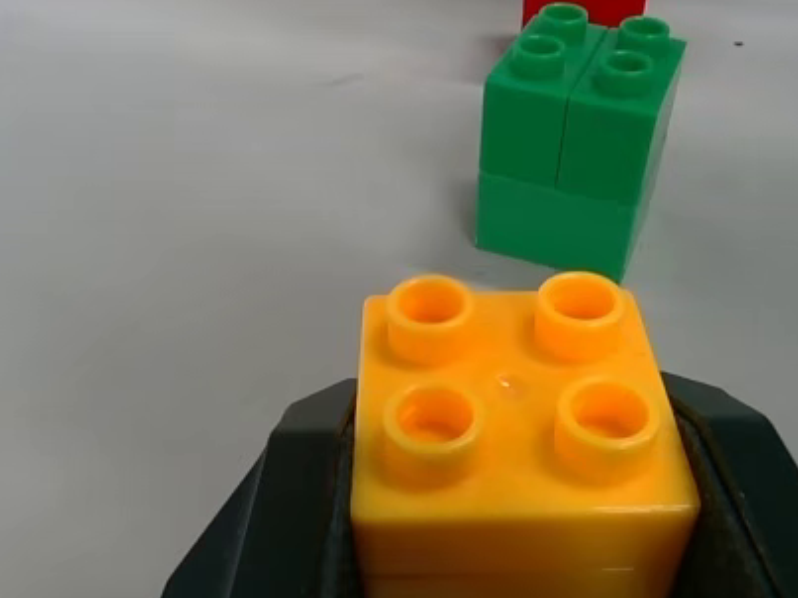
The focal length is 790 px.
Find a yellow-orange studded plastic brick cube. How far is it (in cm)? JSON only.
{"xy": [517, 448], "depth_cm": 7.6}
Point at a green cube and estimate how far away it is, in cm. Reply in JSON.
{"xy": [543, 62], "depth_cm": 13.9}
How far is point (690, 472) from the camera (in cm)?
7.6
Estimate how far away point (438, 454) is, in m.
0.070
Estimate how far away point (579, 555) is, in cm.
7.4
